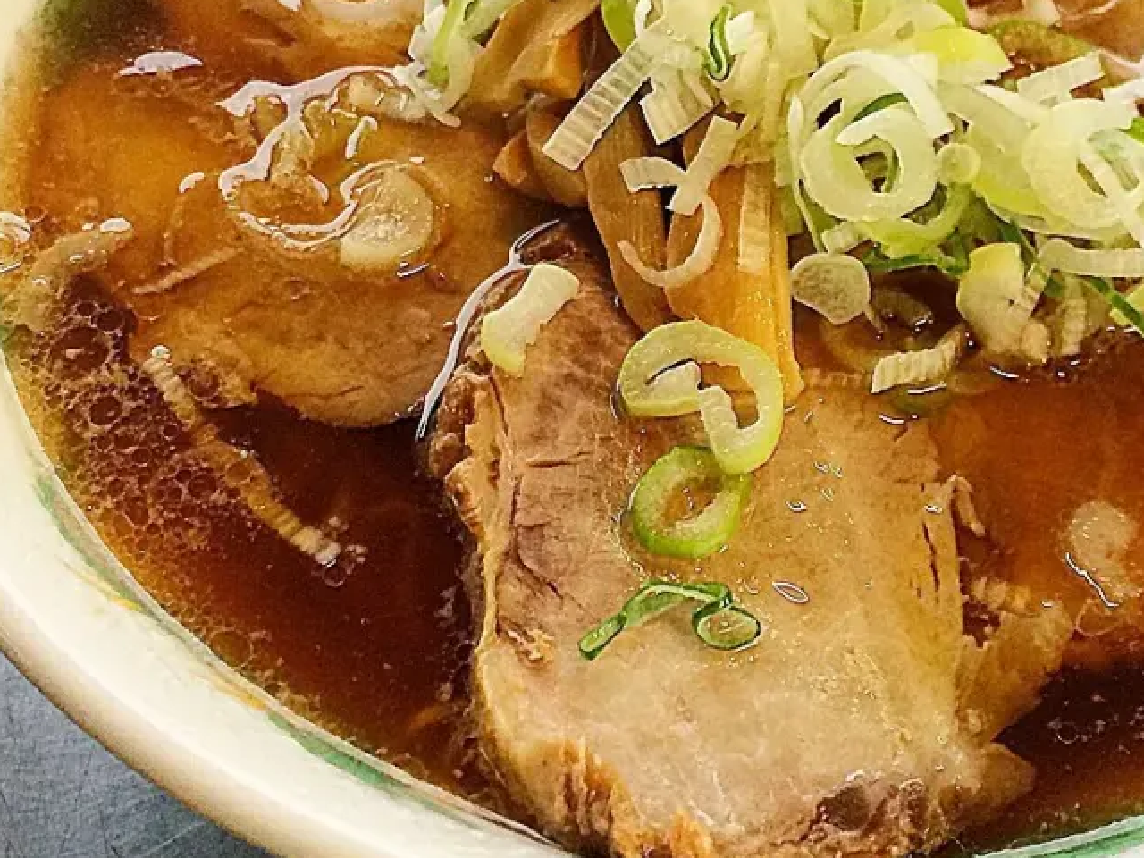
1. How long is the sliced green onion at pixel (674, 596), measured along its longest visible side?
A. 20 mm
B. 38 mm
A
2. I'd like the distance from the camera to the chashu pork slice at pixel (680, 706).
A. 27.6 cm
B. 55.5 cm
A
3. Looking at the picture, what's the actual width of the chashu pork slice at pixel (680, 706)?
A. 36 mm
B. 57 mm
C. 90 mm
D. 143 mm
B
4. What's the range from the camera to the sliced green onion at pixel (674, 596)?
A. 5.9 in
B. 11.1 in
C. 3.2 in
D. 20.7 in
B
